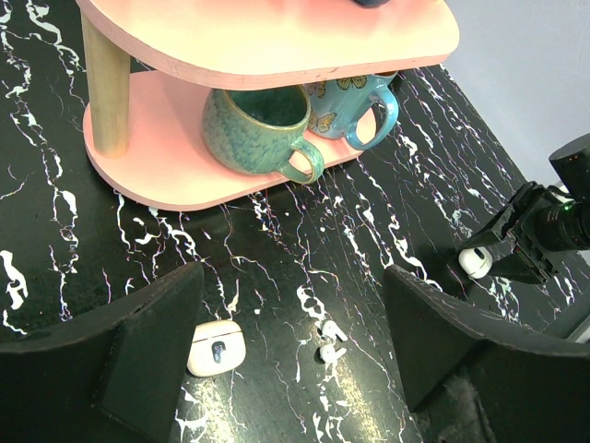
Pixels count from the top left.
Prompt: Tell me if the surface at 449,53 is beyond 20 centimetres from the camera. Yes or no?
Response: yes

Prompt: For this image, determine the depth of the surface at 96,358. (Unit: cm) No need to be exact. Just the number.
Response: 7

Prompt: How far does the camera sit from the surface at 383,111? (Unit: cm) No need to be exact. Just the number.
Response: 62

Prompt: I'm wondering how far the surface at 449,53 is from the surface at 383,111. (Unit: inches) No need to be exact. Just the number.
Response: 10

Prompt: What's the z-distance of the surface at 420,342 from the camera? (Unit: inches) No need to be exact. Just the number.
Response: 4

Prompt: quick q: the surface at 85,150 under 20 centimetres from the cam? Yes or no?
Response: no

